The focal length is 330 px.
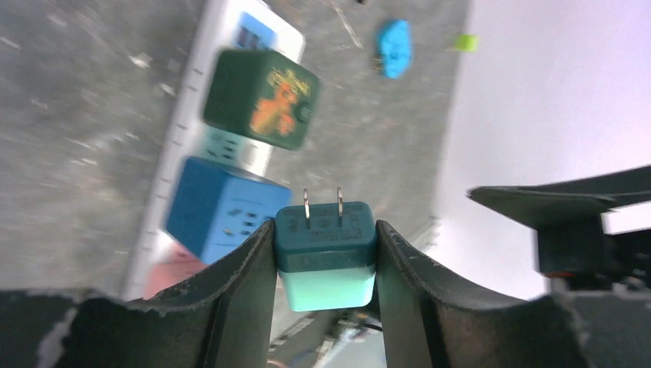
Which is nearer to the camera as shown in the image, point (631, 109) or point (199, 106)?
point (199, 106)

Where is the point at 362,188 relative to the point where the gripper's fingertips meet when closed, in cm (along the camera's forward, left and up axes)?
(35.5, -5.0, 1.4)

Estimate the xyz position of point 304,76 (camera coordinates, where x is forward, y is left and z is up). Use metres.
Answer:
(0.224, 0.018, 0.074)

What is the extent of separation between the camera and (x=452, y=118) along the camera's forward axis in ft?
2.348

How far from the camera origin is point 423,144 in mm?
632

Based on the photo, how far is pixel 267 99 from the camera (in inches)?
8.09

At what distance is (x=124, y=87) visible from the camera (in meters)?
0.222

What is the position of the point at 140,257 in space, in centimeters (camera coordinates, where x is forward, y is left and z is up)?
(26.4, 15.3, -5.8)

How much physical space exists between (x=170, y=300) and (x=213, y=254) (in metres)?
0.151

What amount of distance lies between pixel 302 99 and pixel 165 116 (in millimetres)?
107

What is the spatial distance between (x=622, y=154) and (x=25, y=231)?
782mm

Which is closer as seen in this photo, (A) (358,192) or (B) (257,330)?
(B) (257,330)

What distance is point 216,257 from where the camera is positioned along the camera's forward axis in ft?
0.690

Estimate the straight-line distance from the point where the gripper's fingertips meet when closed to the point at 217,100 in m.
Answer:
0.127

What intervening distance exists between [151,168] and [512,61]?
0.653 meters

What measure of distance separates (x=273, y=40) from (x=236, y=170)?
0.109 m

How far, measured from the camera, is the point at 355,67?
0.408m

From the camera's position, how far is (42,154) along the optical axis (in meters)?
0.198

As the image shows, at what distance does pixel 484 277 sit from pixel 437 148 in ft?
1.111

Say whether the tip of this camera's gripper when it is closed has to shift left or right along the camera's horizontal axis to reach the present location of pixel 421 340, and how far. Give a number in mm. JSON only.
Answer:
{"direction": "right", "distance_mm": 22}

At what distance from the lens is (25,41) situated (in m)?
0.179

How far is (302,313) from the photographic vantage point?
48.8 cm

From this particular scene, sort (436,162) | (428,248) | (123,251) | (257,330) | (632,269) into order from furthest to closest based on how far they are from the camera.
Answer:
(428,248) → (436,162) → (123,251) → (632,269) → (257,330)

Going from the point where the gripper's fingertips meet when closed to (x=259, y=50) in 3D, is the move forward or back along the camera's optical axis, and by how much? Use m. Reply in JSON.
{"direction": "forward", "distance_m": 0.054}

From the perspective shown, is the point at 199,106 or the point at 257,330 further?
the point at 199,106

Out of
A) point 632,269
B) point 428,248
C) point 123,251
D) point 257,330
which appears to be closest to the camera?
point 257,330

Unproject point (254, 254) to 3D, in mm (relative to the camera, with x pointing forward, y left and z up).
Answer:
(100, 23, -21)
